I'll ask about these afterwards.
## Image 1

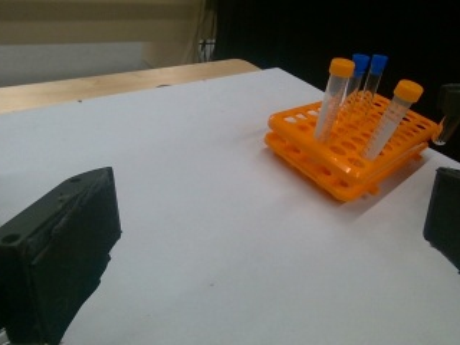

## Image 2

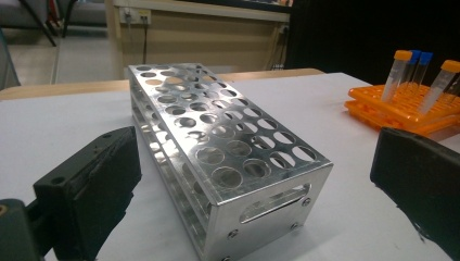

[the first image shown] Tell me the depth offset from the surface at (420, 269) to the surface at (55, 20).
108.2 cm
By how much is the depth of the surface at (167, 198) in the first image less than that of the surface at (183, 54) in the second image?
137.4 cm
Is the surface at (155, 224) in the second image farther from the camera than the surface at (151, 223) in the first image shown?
no
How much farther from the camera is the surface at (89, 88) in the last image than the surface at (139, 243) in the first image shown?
19.7 cm
